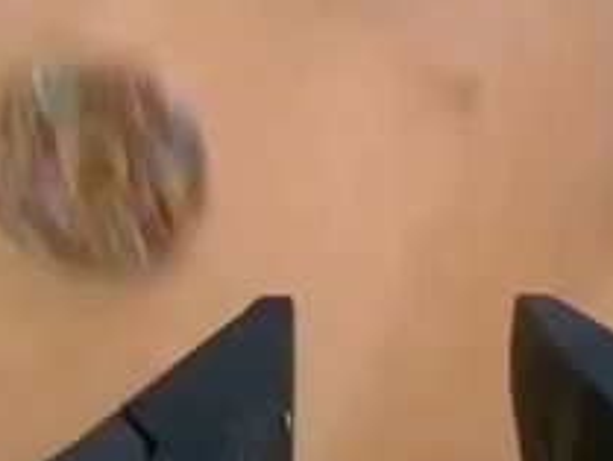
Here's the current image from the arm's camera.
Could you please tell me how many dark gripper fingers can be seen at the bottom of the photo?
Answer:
Two dark gripper fingers can be seen.
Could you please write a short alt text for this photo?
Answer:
A blurry view from a gripper over a tan surface, with a round multicoloured object at the upper left.
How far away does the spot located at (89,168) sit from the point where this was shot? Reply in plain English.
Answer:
I'd estimate 22.4 cm.
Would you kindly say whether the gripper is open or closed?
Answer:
The gripper is open, with a clear gap between its jaws.
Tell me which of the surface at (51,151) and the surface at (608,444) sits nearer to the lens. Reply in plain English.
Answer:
Looks like the surface at (608,444).
